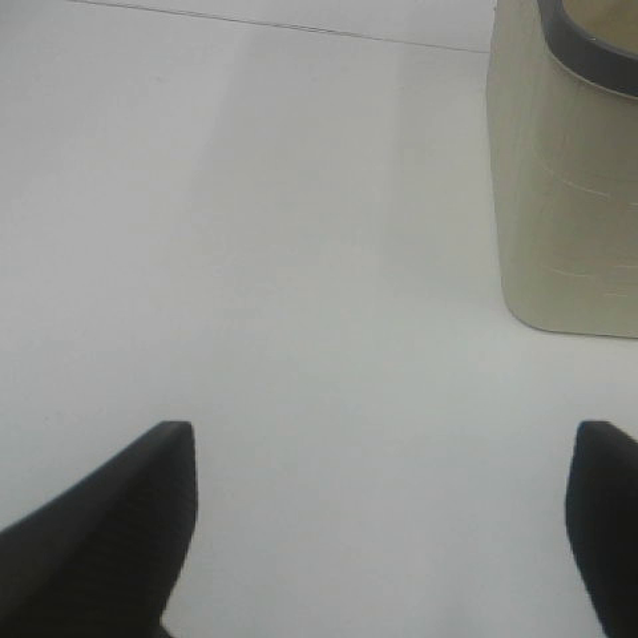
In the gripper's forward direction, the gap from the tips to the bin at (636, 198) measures 241 mm.
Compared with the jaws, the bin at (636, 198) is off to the right.
